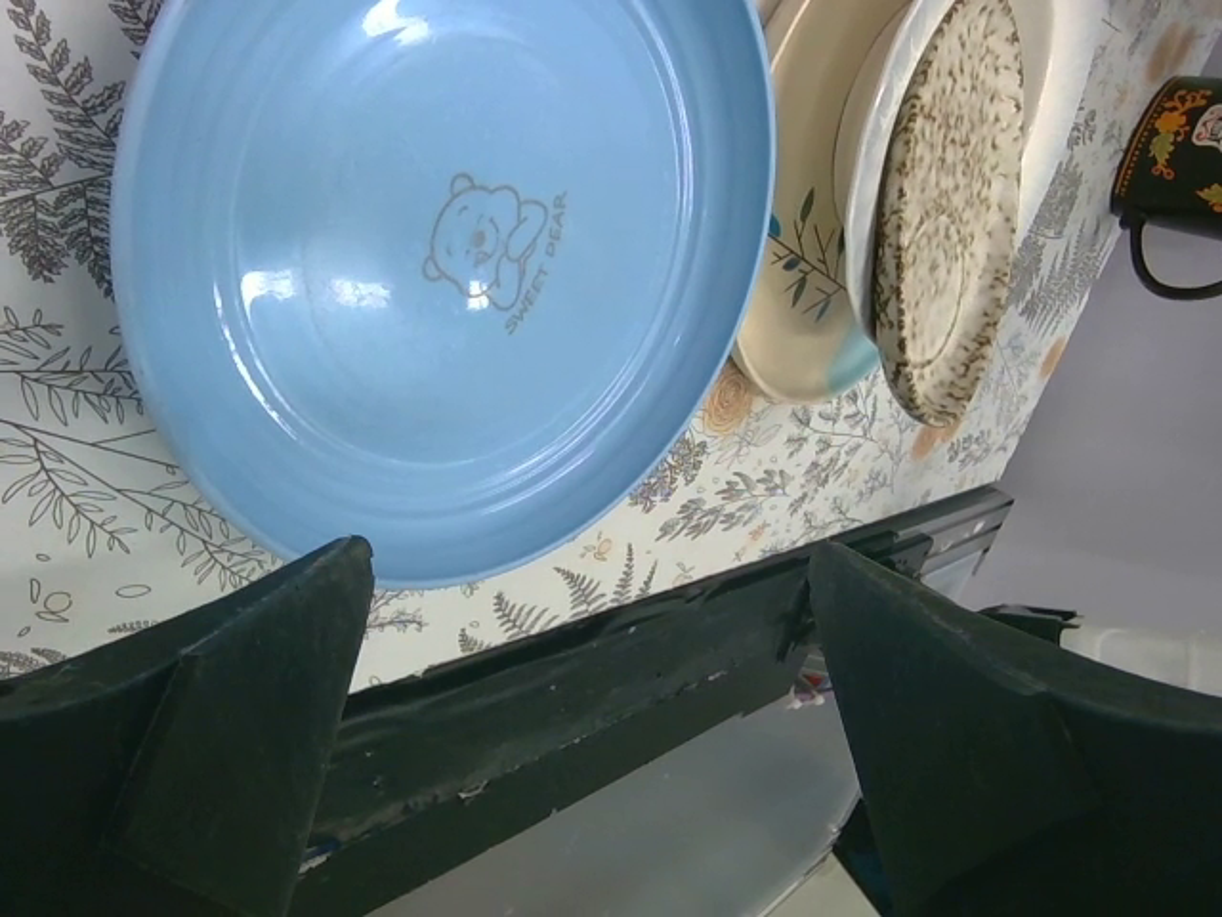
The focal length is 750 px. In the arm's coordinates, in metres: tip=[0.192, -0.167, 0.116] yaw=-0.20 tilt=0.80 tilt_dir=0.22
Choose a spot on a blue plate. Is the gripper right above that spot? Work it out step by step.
Blue plate: at (440, 243)
Where the gripper would land: (357, 390)
Offset right in the picture ≈ 0.030 m
Offset up in the picture ≈ 0.036 m
Picture right, in the arm's axes = (cos(yaw), sin(yaw)) = (cos(-0.20), sin(-0.20)) = (0.980, -0.199)
Picture up, in the arm's axes = (-sin(yaw), cos(yaw)) = (0.199, 0.980)
Move = offset right × picture right + offset up × picture up = 0.030 × (0.980, -0.199) + 0.036 × (0.199, 0.980) = (0.037, 0.029) m
Goal = tip + move = (0.192, -0.167) + (0.037, 0.029) = (0.229, -0.138) m
Distance to move = √(0.037² + 0.029²) = 0.047 m
Lined up (within 0.02 m)? 0.047 ≥ 0.02, so no
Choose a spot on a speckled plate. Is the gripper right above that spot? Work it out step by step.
Speckled plate: at (948, 201)
Where the gripper would land: (357, 390)
Offset right in the picture ≈ 0.248 m
Offset up in the picture ≈ 0.019 m
Picture right, in the arm's axes = (cos(yaw), sin(yaw)) = (cos(-0.20), sin(-0.20)) = (0.980, -0.199)
Picture up, in the arm's axes = (-sin(yaw), cos(yaw)) = (0.199, 0.980)
Move = offset right × picture right + offset up × picture up = 0.248 × (0.980, -0.199) + 0.019 × (0.199, 0.980) = (0.247, -0.031) m
Goal = tip + move = (0.192, -0.167) + (0.247, -0.031) = (0.439, -0.198) m
Distance to move = √(0.247² + (-0.031)²) = 0.249 m
Lined up (within 0.02 m)? 0.249 ≥ 0.02, so no
